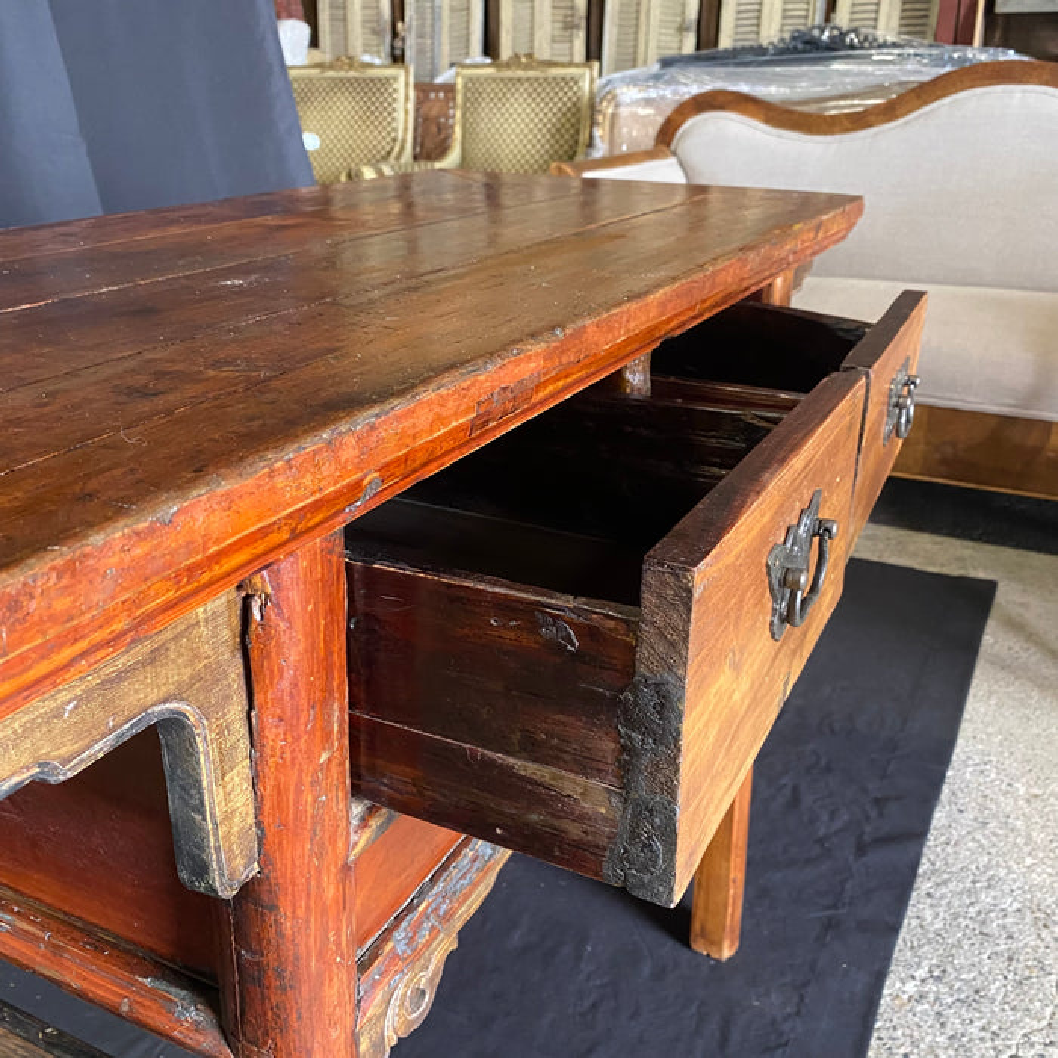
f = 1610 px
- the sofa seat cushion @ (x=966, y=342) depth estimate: 3.9 metres
